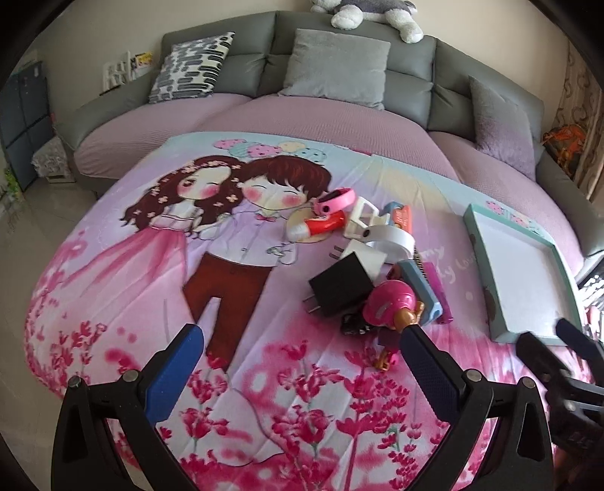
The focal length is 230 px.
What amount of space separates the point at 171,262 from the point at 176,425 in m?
0.169

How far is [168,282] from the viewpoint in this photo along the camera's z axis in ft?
0.702

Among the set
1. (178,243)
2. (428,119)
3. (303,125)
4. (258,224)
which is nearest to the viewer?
(178,243)

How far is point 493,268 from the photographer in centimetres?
26.0

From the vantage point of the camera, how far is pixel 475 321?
0.211 meters

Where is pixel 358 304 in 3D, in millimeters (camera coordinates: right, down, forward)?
(51, 39, 199)

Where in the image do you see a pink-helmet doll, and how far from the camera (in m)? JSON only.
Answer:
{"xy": [390, 308], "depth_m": 0.153}

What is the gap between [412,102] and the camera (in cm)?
74.6

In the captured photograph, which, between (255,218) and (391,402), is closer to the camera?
(391,402)

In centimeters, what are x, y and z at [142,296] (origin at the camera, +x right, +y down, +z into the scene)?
(-16.4, 3.7, 19.8)

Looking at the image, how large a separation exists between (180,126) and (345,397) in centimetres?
79.0

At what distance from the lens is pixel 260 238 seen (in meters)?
0.266

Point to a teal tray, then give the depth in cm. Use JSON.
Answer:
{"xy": [479, 241], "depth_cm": 26.0}

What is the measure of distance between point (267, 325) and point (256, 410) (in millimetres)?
77

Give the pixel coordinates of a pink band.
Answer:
(335, 199)

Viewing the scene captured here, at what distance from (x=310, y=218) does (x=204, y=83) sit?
0.951 meters

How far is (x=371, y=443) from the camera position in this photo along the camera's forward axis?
0.135 meters

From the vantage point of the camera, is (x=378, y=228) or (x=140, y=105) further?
(x=140, y=105)

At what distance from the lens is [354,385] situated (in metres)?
0.169

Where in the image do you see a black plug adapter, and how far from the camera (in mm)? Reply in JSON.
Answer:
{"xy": [341, 289], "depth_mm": 196}

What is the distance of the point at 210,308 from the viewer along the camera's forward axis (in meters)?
0.205
